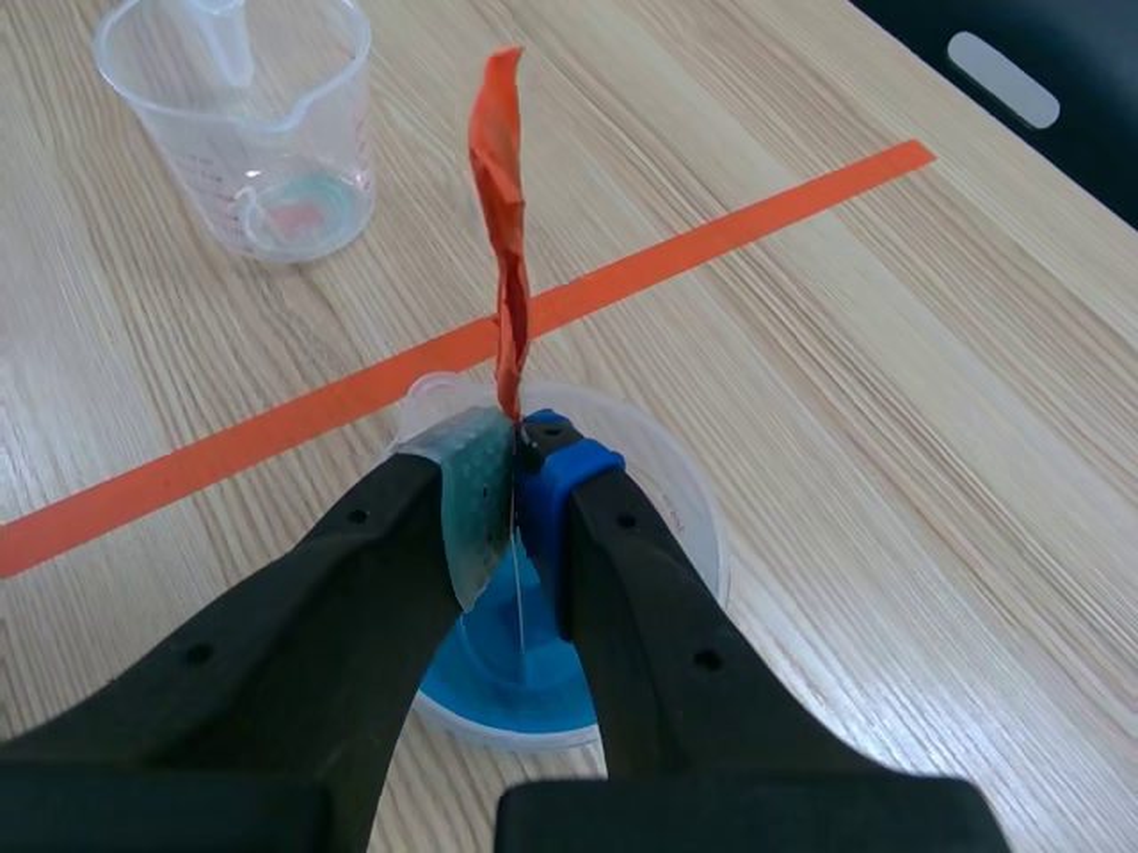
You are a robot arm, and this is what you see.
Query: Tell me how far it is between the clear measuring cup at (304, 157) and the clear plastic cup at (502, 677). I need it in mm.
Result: 206
